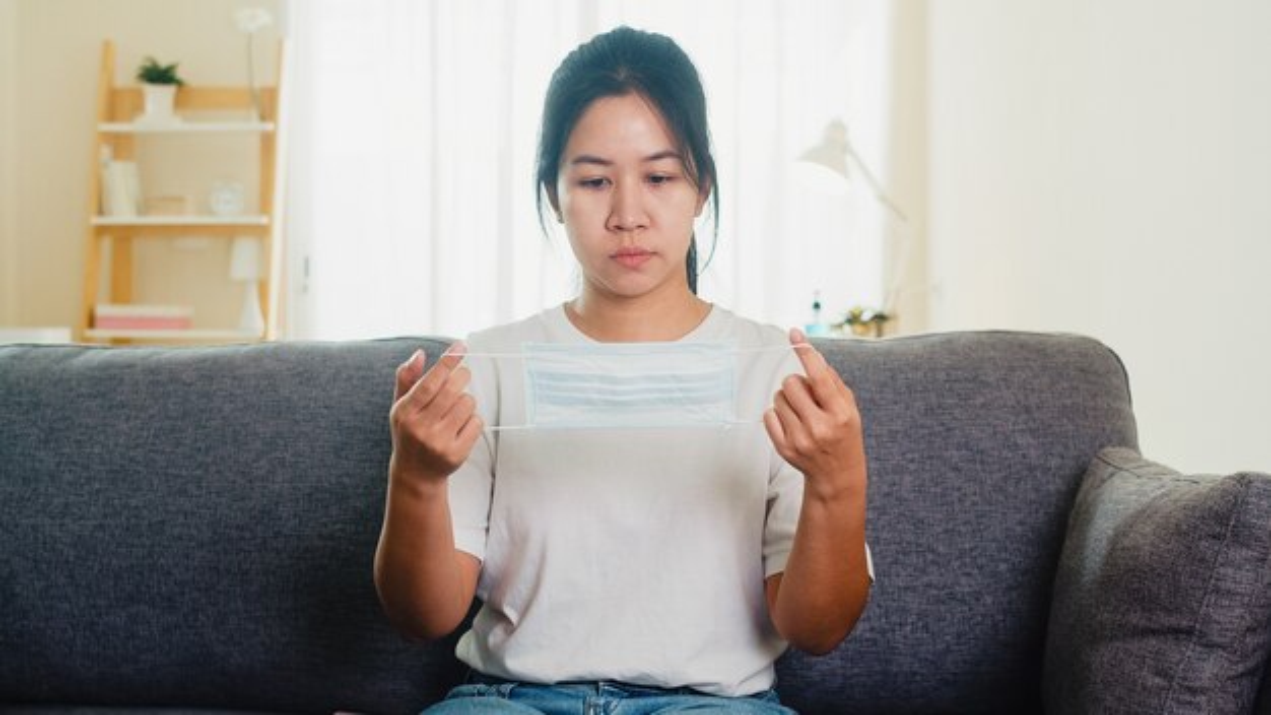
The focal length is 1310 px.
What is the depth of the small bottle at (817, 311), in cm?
381.2
